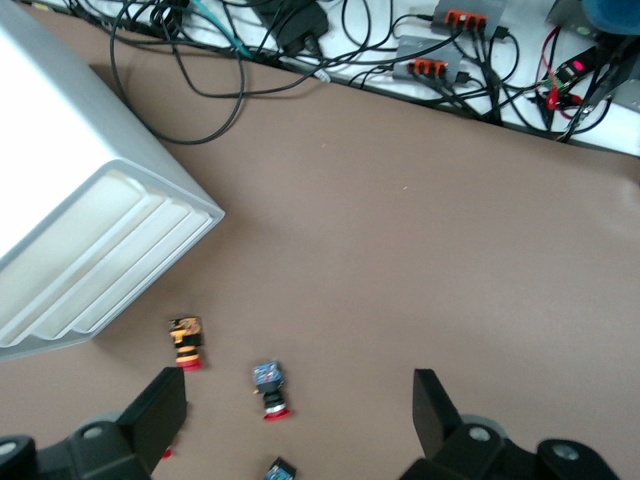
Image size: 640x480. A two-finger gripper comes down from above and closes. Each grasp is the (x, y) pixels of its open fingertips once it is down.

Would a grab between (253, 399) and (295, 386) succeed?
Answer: Yes

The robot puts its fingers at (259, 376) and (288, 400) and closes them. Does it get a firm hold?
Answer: No

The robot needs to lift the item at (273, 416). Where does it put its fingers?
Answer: [[255, 392], [291, 383]]

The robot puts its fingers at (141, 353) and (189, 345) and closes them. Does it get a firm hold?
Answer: No

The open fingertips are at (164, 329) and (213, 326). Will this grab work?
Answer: Yes

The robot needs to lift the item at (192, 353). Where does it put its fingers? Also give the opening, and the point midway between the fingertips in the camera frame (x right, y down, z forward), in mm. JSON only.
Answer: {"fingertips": [[188, 311], [196, 371]], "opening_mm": 88, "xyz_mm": [-192, 143, 568]}

